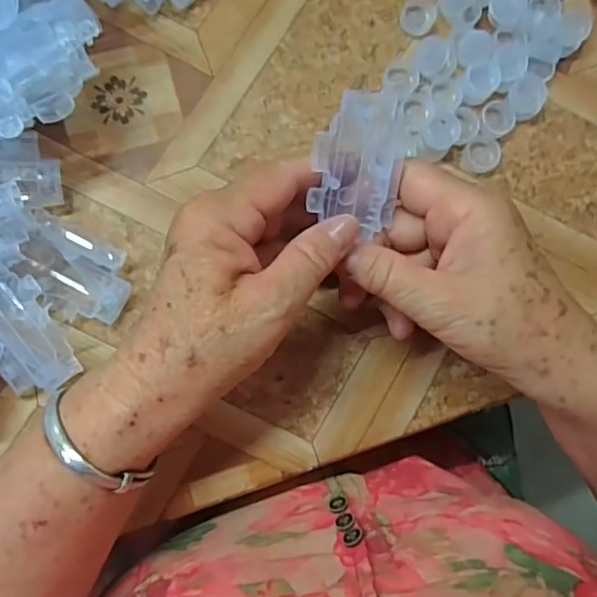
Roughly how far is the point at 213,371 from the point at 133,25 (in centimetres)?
21.5

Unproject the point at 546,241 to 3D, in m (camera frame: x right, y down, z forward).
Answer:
(0.147, -0.034, 0.331)

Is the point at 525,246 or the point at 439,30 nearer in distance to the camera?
the point at 525,246

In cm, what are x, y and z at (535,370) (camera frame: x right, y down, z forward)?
(10.1, 3.1, 23.6)

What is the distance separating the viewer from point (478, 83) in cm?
32.5

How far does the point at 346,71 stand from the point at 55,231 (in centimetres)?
18.8

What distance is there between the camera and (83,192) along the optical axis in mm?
292

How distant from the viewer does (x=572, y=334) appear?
0.23 metres

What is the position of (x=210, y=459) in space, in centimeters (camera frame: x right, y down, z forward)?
(-4.7, 8.5, 28.7)

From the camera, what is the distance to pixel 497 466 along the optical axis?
46.4 cm

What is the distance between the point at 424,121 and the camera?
0.32 meters

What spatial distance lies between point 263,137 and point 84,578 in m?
0.24

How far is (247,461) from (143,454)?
8.1 cm

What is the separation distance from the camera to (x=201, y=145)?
30.5cm

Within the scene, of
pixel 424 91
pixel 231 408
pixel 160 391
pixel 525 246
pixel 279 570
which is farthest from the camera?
pixel 424 91

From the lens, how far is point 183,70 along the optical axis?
1.011 ft

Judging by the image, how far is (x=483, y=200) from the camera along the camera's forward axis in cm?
24.2

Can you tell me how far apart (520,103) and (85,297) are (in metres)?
0.28

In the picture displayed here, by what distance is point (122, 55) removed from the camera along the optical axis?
30.3 cm

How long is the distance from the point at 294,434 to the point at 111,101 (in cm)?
21.0

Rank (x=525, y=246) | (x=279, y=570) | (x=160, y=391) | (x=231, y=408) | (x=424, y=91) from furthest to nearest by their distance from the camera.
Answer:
(x=424, y=91) > (x=231, y=408) > (x=279, y=570) > (x=525, y=246) > (x=160, y=391)

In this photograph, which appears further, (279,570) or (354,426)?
(354,426)

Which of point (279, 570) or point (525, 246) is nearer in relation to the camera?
point (525, 246)
